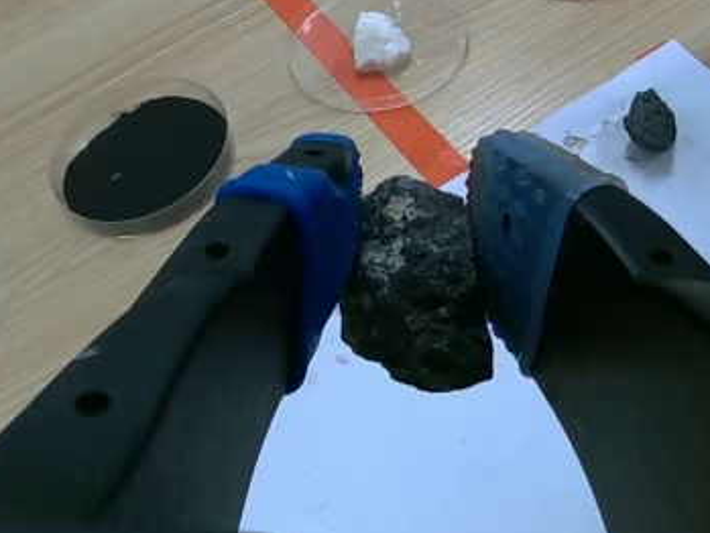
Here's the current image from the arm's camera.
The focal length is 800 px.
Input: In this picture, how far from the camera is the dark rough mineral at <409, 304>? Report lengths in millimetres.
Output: 142 millimetres
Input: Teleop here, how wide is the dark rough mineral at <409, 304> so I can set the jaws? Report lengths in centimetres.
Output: 2.3 centimetres
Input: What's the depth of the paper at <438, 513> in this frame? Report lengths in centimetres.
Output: 26.2 centimetres
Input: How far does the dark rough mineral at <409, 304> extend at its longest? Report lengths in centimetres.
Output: 3.9 centimetres
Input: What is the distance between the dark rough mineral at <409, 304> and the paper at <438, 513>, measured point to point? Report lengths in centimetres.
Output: 15.1 centimetres
